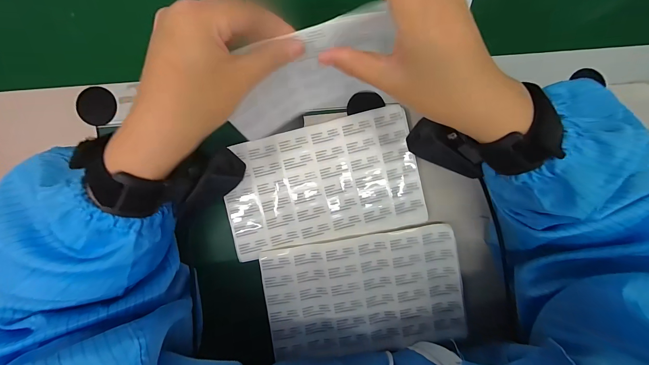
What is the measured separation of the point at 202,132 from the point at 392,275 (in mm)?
221

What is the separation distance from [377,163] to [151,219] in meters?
0.20

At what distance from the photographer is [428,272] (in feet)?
0.95

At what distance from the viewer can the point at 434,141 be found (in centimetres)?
21.6

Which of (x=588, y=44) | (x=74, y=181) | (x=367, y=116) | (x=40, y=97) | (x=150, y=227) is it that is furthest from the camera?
(x=588, y=44)

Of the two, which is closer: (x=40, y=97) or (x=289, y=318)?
(x=289, y=318)

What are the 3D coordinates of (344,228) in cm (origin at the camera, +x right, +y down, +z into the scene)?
(2.0, 4.7, 29.1)

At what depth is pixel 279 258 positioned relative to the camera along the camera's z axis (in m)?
0.28

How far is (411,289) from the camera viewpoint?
290 millimetres

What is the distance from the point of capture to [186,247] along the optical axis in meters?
0.28

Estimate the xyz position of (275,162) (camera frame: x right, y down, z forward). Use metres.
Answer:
(-0.049, -0.020, 0.286)

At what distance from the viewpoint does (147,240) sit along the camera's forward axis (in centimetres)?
20.1

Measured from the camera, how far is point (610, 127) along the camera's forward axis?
17.5 centimetres

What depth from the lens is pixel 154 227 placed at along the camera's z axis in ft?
0.67

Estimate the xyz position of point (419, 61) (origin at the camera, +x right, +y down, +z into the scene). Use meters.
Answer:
(0.050, -0.063, 0.150)

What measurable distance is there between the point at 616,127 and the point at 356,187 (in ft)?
0.62

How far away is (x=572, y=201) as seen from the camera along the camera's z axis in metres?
0.18

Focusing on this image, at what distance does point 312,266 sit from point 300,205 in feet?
0.20

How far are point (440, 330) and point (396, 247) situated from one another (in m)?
0.10

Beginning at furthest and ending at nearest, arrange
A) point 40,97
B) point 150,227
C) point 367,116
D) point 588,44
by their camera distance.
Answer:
point 588,44, point 40,97, point 367,116, point 150,227

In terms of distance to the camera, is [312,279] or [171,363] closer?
[171,363]

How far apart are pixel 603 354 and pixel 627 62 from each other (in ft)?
1.08
